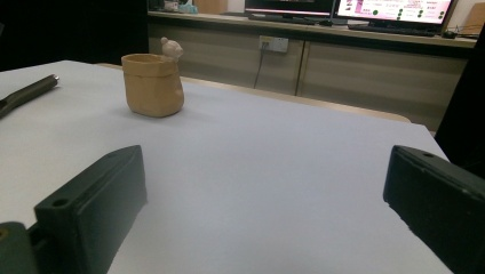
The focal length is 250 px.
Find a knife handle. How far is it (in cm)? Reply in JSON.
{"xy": [29, 90], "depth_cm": 38.3}
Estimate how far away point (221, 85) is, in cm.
59.0
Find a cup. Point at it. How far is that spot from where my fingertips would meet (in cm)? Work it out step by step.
Where the fingertips would meet: at (261, 150), depth ≈ 11.2 cm
Cup: at (152, 86), depth ≈ 33.8 cm
Forward = object depth - fingertip depth = 33.8 - 11.2 = 22.6 cm
Right of the fingertips ≈ -13.1 cm
Down from the fingertips ≈ -7.5 cm
Total distance = √(forward² + right² + down²) = √(22.6² + (-13.1)² + (-7.5)²) = 27.2 cm
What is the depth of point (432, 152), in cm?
31.7
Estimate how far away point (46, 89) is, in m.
0.418
